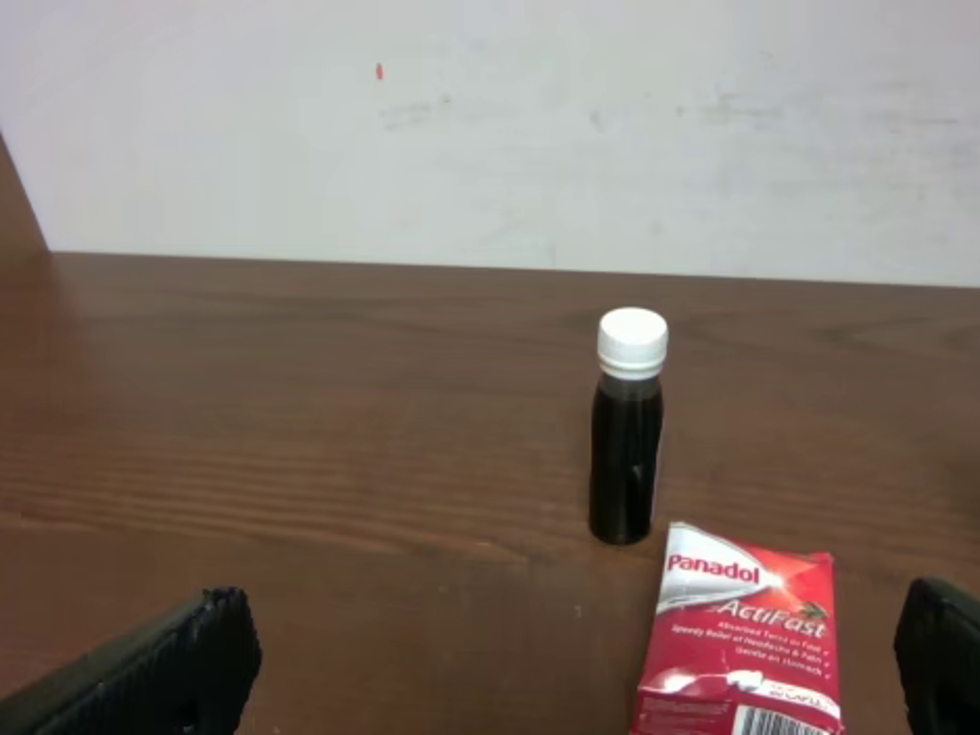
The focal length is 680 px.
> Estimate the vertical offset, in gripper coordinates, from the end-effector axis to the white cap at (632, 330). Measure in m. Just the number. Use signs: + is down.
0.036
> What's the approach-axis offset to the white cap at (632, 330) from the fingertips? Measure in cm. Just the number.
19.6
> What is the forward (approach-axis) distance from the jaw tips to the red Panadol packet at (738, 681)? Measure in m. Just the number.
0.092
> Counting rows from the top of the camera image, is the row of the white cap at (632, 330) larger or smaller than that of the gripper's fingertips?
smaller
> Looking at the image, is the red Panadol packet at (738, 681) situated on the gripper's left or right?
right
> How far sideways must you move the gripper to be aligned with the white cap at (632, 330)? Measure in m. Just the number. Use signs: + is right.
0.030
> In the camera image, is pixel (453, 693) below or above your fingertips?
below
